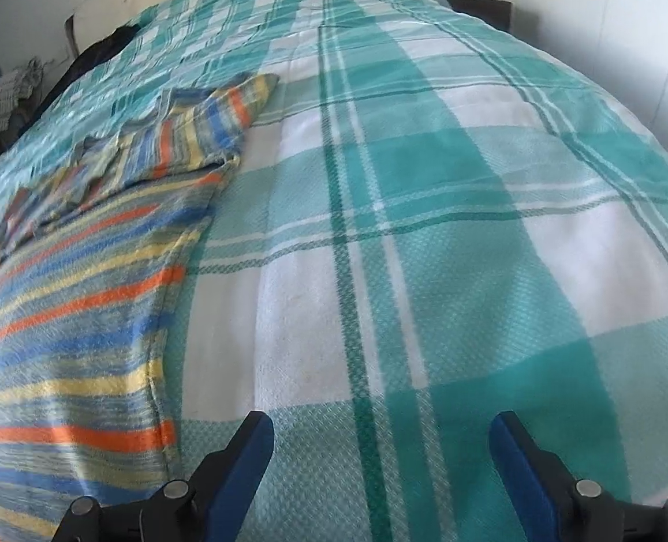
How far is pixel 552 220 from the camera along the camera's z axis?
16.2cm

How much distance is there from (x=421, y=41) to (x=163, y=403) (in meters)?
0.46

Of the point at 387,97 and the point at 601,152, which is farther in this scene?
the point at 387,97

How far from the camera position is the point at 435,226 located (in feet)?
0.55

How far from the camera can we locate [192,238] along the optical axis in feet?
0.63

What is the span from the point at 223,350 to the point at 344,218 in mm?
89

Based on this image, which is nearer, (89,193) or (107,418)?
(107,418)

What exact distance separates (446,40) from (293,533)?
50.5 cm

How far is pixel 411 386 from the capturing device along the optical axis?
12.0 cm

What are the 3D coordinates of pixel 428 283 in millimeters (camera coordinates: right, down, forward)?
(40, 5, 147)

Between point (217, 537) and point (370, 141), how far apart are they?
0.23 m

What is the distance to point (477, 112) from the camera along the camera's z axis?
0.24m

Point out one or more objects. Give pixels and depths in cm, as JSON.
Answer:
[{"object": "striped shirt", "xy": [74, 303], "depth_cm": 18.0}, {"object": "sleeve", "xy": [224, 112], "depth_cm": 30.5}]

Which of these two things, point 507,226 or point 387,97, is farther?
point 387,97

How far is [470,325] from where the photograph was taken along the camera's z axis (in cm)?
13.2

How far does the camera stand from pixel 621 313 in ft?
0.39

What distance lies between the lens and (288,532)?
95 mm

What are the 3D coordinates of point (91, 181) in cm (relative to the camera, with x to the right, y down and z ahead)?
(-25.0, -10.1, 29.5)
